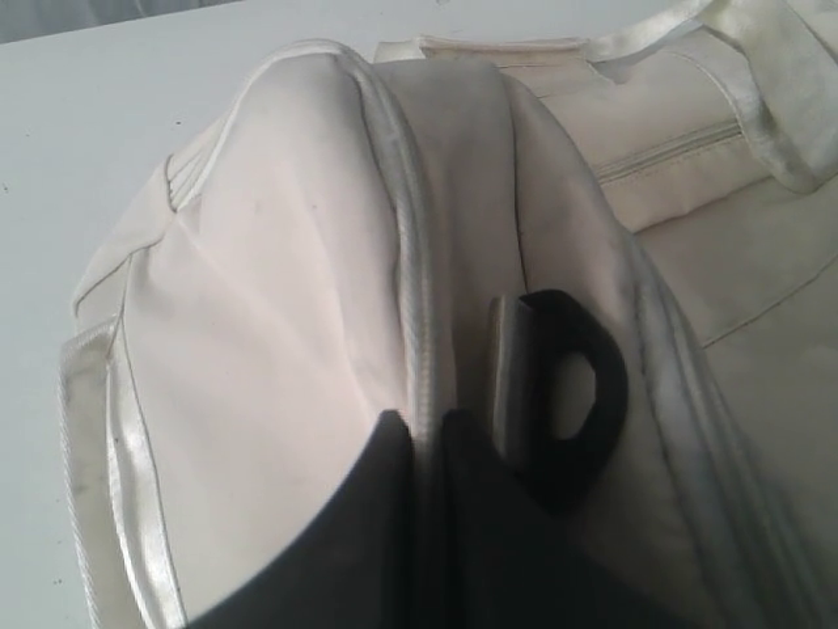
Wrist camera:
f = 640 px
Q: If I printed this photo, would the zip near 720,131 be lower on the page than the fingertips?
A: No.
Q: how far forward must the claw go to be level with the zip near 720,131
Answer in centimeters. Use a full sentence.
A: The axial distance from the jaws to the zip near 720,131 is 25.6 centimetres.
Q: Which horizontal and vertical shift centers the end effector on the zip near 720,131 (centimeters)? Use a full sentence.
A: The gripper is lined up with the zip near 720,131 once it moves 16.2 centimetres to the right and 2.6 centimetres up.
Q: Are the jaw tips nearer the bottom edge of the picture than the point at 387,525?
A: No.
